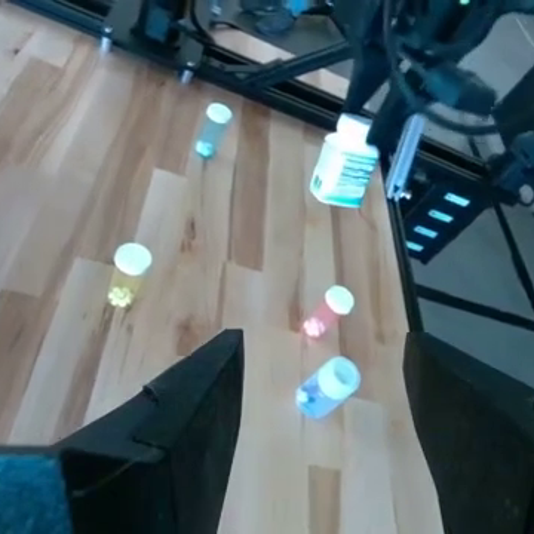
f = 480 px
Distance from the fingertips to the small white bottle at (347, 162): 37.6 cm.
